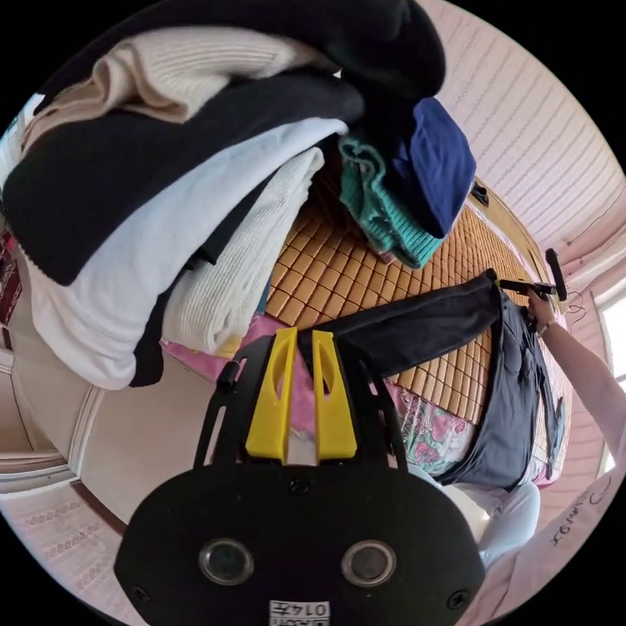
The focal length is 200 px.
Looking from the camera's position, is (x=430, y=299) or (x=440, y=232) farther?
(x=430, y=299)

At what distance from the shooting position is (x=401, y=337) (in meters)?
0.290

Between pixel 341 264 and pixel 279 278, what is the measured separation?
0.104m

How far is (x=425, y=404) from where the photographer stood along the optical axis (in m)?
0.270

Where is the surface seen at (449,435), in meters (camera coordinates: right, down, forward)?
(0.241, 0.207, 0.261)

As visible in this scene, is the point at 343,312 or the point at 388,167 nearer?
the point at 388,167

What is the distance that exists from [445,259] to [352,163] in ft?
1.055

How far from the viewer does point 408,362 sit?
0.277 meters

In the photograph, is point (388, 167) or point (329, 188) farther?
point (329, 188)

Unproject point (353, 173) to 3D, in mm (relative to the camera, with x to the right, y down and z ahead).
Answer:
(55, -188, 233)

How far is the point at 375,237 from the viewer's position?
257 mm

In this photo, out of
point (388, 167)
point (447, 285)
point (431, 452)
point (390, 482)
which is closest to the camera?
point (390, 482)

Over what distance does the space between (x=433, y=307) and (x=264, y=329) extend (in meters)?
0.289

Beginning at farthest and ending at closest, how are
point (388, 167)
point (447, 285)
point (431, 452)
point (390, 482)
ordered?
point (447, 285) → point (431, 452) → point (388, 167) → point (390, 482)

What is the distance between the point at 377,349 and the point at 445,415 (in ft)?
0.594

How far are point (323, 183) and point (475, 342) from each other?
42.0cm

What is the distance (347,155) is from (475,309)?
1.283ft

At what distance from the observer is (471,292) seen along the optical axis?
0.379 m

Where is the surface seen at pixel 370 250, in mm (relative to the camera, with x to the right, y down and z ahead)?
(103, -113, 344)

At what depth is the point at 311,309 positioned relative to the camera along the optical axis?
11.09 inches

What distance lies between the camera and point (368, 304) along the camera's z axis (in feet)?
0.990

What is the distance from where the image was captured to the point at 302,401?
23.7 centimetres

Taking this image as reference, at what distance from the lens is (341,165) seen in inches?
9.47
